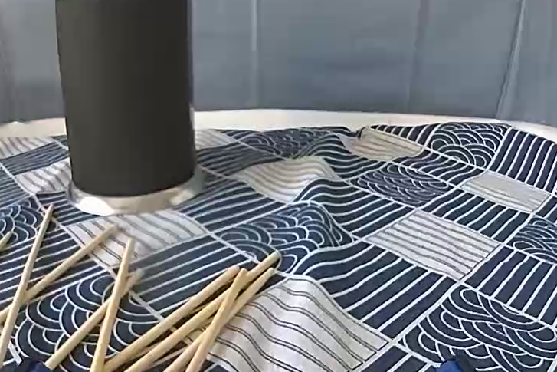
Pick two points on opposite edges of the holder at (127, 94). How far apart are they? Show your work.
Physical size ≈ 9.9 cm
Opposite edges: (63, 106), (193, 98)
Apparent size = √((193 − 63)² + (106 − 98)²) = 130 px
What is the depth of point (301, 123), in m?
0.588
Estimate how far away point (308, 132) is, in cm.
50.3
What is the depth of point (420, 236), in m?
0.310
